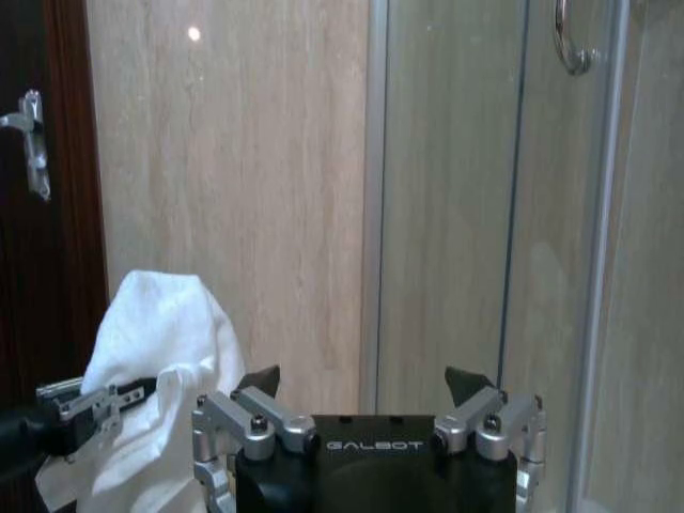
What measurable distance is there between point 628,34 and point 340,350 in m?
0.609

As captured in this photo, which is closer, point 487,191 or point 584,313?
point 584,313

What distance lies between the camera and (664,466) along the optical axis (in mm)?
856

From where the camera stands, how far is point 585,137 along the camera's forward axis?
325 millimetres

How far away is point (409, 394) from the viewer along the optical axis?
2.025 feet

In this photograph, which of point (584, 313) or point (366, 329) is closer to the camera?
point (584, 313)

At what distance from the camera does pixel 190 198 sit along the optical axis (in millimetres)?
637

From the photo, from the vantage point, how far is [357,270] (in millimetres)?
755

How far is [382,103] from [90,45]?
0.496 meters

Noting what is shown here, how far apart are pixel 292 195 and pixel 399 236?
0.720 feet

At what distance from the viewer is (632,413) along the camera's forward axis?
93.6 centimetres

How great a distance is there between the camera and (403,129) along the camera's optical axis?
2.010 ft

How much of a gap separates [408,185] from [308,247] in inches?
9.06

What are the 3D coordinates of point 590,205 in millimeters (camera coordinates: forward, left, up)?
(322, -229, 38)

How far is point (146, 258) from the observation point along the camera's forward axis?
2.060 ft

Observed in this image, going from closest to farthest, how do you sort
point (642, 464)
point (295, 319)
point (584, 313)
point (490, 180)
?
point (584, 313), point (490, 180), point (295, 319), point (642, 464)

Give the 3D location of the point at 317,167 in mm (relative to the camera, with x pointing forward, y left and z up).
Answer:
(701, 52, 141)

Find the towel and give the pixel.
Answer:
[166,370]
